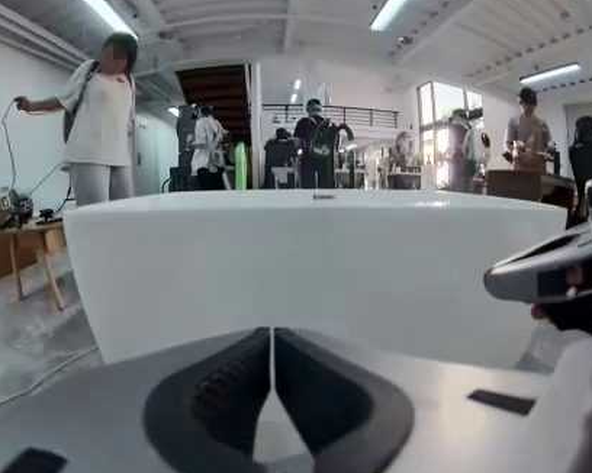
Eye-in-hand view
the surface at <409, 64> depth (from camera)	2.95 metres.
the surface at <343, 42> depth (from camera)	2.66 metres.
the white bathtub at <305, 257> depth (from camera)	0.36 metres.
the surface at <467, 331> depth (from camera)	0.45 metres.
